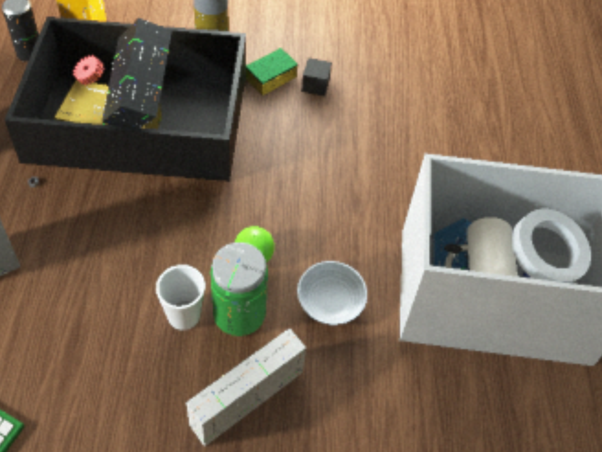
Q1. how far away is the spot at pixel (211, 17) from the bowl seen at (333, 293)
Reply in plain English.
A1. They're about 0.58 metres apart.

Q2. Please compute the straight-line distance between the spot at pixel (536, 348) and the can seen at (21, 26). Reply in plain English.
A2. Straight line: 1.08 metres.

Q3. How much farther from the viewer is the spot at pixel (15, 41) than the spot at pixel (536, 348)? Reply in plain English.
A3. Just about 0.26 metres.

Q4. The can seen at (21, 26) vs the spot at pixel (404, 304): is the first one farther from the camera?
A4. Yes.

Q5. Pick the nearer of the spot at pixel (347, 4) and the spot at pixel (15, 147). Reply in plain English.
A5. The spot at pixel (15, 147) is nearer.

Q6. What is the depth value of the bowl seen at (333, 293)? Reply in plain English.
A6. Somewhere near 1.29 metres.

